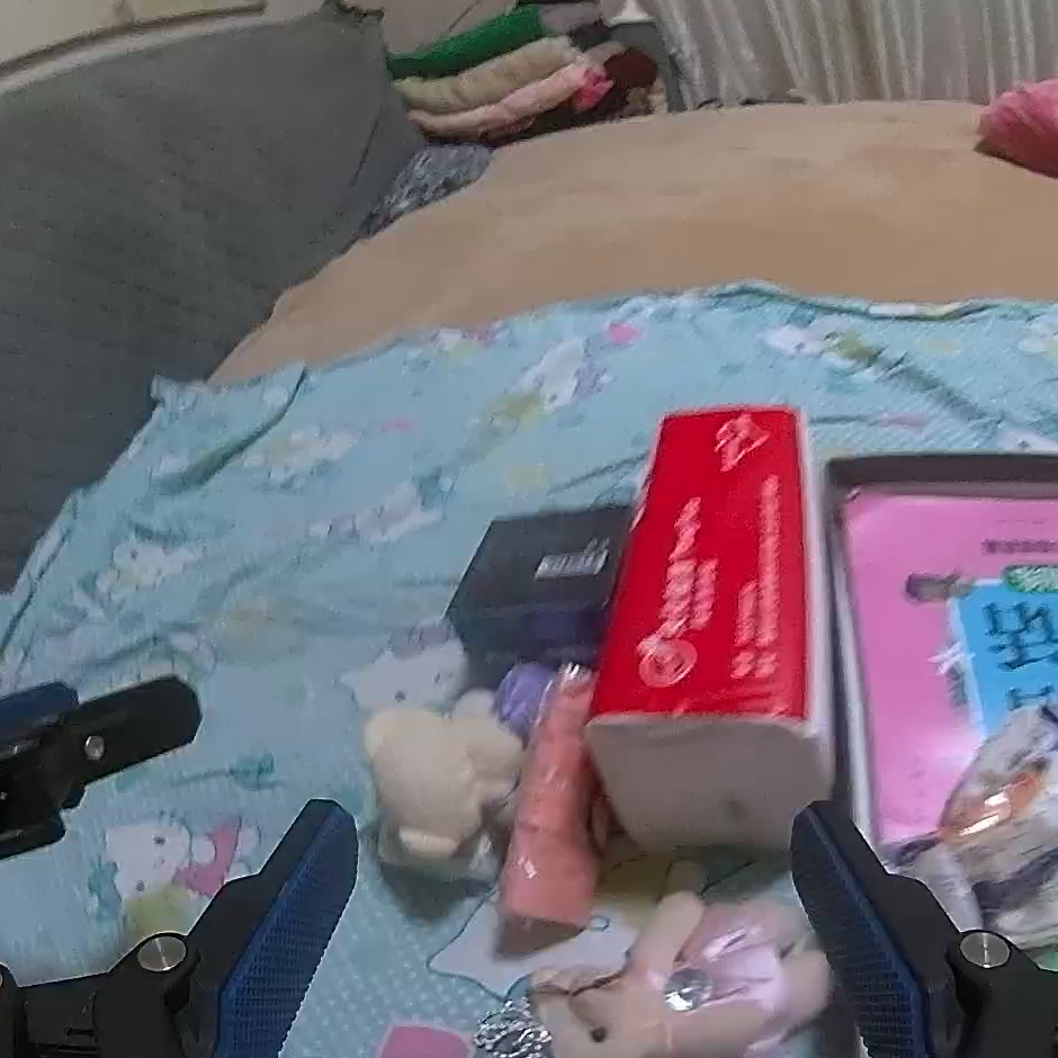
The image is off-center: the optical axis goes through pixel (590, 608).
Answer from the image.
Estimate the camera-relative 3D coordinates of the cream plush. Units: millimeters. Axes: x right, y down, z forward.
[-54, 53, 252]

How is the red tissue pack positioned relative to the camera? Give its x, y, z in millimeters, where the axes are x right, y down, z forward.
[42, 2, 222]

